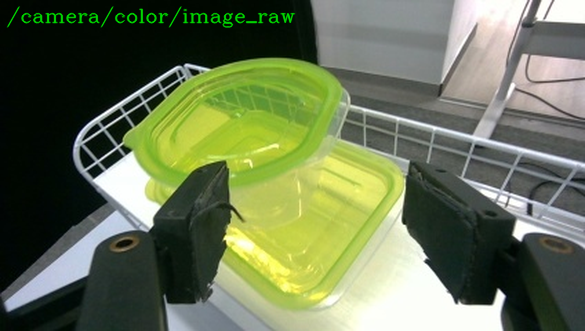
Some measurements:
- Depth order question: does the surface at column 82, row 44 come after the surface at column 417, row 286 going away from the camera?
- Yes.
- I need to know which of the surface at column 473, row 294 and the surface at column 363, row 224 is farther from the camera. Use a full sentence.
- Ranking the surface at column 473, row 294 and the surface at column 363, row 224 by depth, the farther comes out as the surface at column 363, row 224.
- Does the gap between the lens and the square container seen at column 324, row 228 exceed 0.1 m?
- Yes.
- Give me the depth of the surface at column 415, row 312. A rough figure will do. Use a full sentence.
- The surface at column 415, row 312 lies at roughly 0.17 m from the camera.
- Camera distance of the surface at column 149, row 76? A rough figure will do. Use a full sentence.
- Looking through the camera, the surface at column 149, row 76 is about 1.11 m away.
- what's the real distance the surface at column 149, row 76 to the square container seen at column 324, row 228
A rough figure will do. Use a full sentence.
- The straight-line distance between the surface at column 149, row 76 and the square container seen at column 324, row 228 is 1.15 m.
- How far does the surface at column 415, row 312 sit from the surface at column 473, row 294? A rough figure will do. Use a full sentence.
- The estimated distance from the surface at column 415, row 312 to the surface at column 473, row 294 is 0.12 m.
